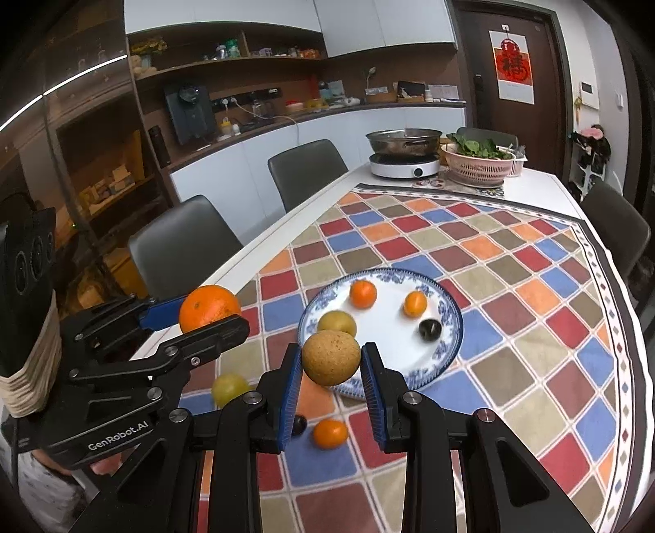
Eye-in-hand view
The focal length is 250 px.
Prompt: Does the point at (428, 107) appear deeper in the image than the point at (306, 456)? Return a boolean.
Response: True

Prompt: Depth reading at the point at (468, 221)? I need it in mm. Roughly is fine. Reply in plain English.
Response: Somewhere near 499 millimetres.

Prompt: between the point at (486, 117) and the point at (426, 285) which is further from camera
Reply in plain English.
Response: I think the point at (486, 117).

